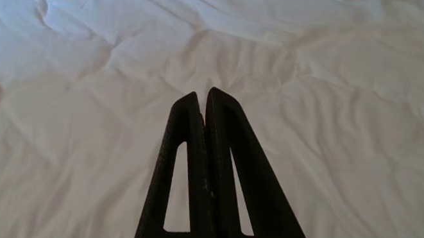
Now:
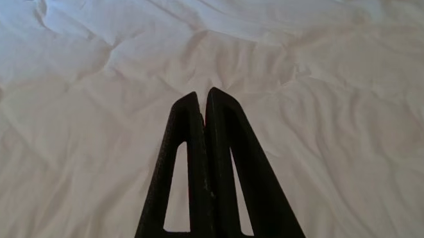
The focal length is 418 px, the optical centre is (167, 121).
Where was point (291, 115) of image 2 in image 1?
[292, 114]
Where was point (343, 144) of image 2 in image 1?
[343, 142]
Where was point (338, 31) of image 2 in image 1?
[338, 30]
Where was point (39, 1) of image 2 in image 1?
[40, 0]
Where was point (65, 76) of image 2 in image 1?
[66, 74]
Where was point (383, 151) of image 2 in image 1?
[383, 149]
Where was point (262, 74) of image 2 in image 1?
[263, 73]
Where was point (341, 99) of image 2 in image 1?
[342, 98]
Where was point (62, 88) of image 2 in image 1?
[63, 87]
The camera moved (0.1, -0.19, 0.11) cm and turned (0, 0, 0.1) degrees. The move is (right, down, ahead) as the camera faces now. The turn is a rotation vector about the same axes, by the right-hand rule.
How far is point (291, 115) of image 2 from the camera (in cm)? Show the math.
Same point in image 1: (292, 114)
Lens distortion: small
With the camera's turn undone = (292, 114) rotated by (0, 0, -0.1) degrees = (292, 114)
Disparity in x = 292 - 291 = 1 px, too small to triangulate
Estimated depth ~ 55.9 cm
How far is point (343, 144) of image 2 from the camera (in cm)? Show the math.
Same point in image 1: (343, 142)
Lens distortion: small
With the camera's turn undone = (343, 142) rotated by (0, 0, -0.1) degrees = (343, 142)
Disparity in y = 142 - 144 = -2 px, too small to triangulate
Estimated depth ~ 51.8 cm
